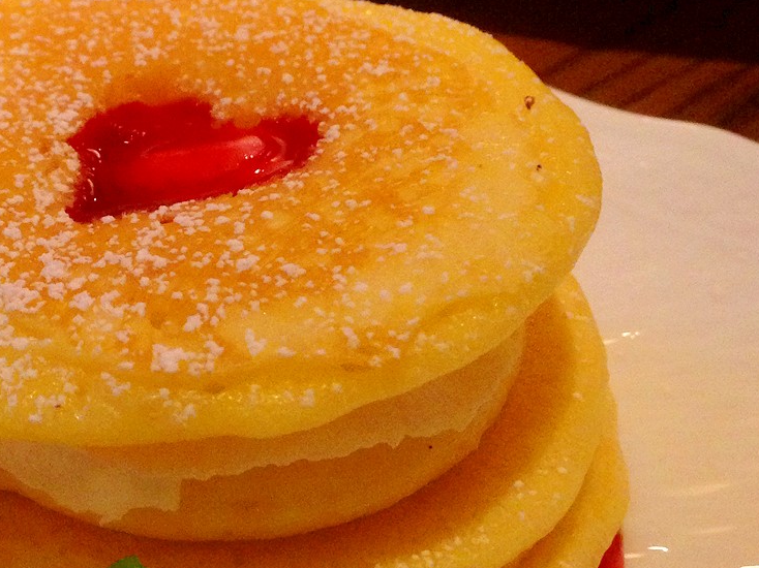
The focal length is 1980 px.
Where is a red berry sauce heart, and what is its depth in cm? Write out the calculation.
Pixel: (177, 155)
Edges: (82, 167), (316, 136)
Size in the image = √((316 - 82)² + (167 - 136)²) = 236 px
Real size ≈ 3.1 cm
Distance from the camera = focal length × real size / size in the image = 1980 × 3.1 / 236 = 26.0 cm
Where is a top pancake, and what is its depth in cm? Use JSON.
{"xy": [210, 270], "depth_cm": 23.3}
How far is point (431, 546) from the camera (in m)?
0.242
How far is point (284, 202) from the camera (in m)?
0.243
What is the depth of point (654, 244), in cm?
29.6
